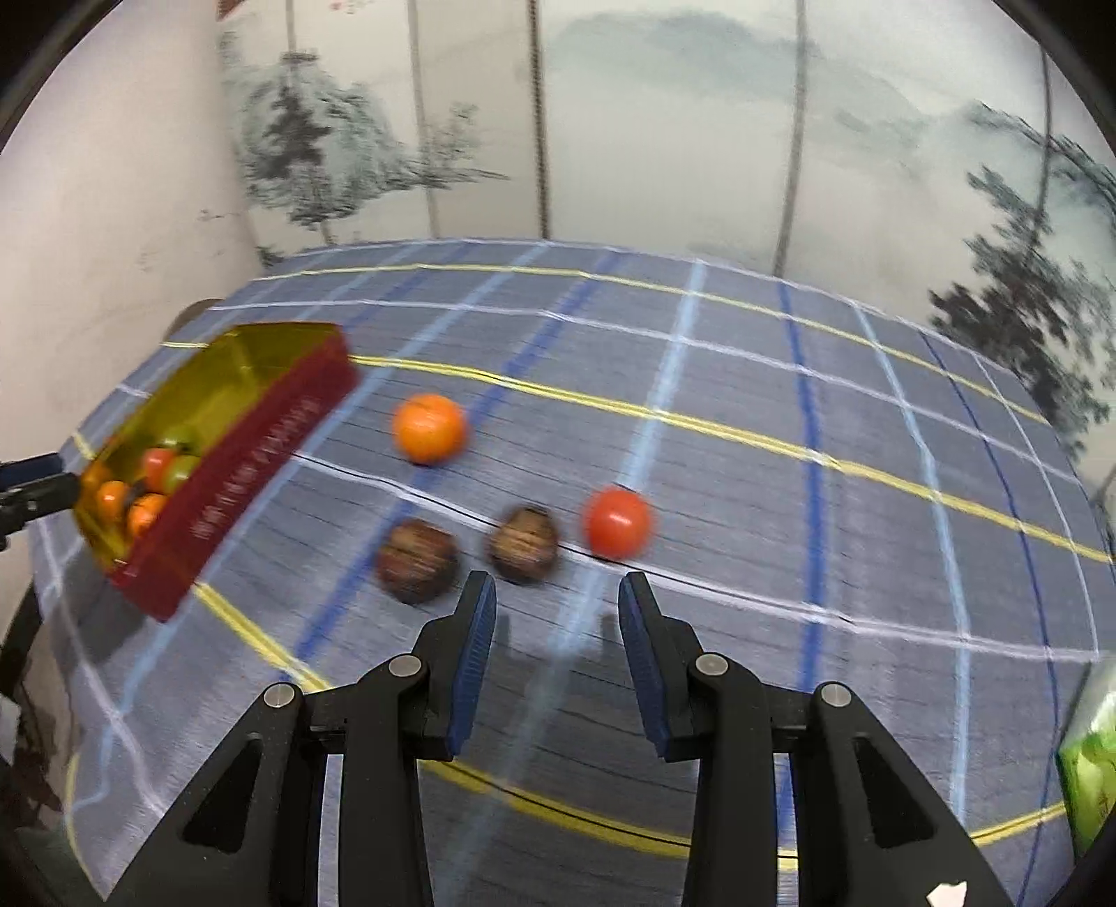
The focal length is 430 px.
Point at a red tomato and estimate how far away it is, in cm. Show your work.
Pixel: (616, 523)
Endpoints: (618, 485), (618, 561)
Apparent size = 561 - 485 = 76 px
Physical size ≈ 3.3 cm
Depth = focal length · physical size / apparent size = 430 · 3.3 / 76 = 18.7 cm
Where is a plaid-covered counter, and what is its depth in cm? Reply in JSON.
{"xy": [872, 488], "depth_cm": 21.1}
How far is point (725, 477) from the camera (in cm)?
22.3
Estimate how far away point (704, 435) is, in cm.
24.8
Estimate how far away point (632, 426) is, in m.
0.255
